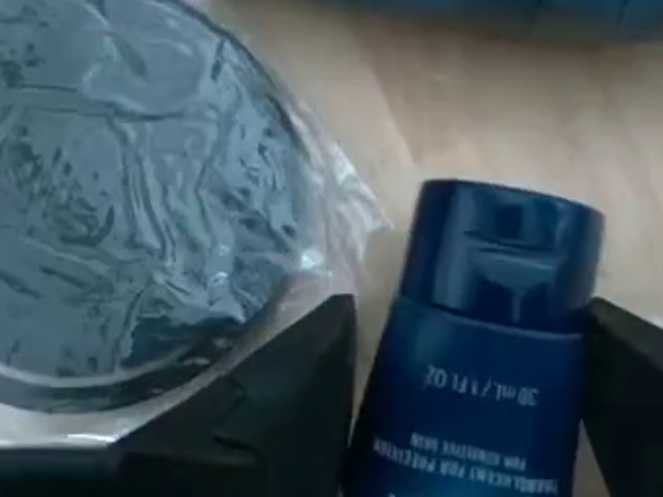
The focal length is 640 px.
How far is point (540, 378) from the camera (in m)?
0.084
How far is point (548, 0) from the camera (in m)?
0.089
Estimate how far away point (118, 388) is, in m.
0.100
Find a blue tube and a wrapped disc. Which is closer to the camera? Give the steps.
Blue tube: pixel (466, 374), depth: about 8.4 cm
Wrapped disc: pixel (44, 177), depth: about 10.5 cm
Comparison: 8.4 < 10.5
Answer: blue tube
